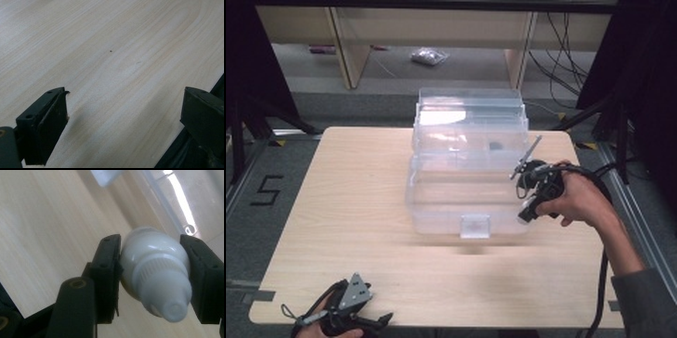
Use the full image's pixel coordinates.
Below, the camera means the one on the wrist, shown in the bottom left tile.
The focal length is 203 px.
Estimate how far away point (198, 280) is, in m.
0.079
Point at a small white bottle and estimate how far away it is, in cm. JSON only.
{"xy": [155, 268], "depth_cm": 7.3}
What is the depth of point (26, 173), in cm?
25.0
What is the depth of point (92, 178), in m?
0.254
